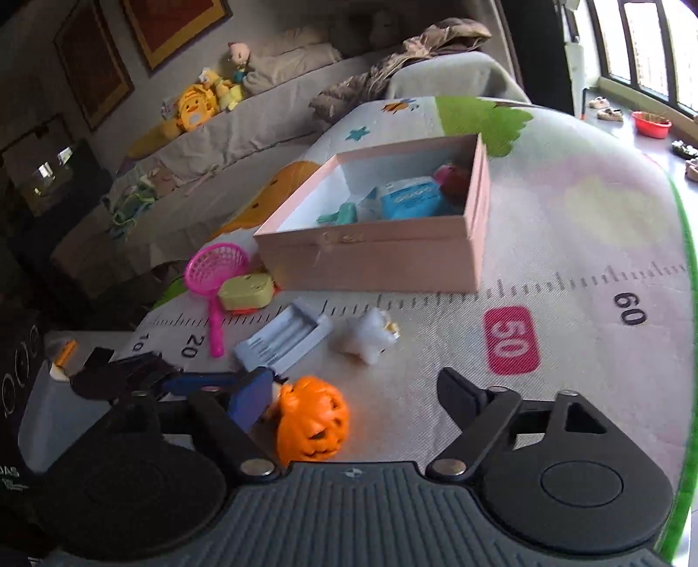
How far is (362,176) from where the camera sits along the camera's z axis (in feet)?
1.372

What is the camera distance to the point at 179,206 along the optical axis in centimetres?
127.6

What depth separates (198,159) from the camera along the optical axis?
1.549m

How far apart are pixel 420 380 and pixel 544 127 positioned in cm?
41.3

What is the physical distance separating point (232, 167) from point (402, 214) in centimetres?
133.1

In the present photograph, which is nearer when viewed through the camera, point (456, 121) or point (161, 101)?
point (456, 121)

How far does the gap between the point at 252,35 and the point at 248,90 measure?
0.355 meters

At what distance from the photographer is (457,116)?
46.7cm

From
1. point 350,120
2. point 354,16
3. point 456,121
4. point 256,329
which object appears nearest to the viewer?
point 256,329

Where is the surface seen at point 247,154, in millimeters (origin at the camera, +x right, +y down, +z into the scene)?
(-533, -699, 1472)

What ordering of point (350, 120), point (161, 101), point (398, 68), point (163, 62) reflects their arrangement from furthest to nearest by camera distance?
point (161, 101), point (163, 62), point (398, 68), point (350, 120)

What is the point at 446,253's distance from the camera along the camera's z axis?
0.226 metres

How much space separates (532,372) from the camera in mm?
178

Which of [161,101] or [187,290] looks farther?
[161,101]

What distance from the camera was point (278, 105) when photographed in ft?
4.182

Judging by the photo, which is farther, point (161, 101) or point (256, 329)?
point (161, 101)

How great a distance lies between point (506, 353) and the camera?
0.196m

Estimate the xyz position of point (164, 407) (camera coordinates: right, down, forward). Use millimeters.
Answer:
(-55, 33, 79)

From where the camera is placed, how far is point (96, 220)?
1.755 metres

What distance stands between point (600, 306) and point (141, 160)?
2278 mm

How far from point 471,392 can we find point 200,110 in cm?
192.2

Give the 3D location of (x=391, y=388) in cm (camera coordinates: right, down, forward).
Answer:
(2.5, 6.3, 20.9)

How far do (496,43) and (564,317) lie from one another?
2.979ft
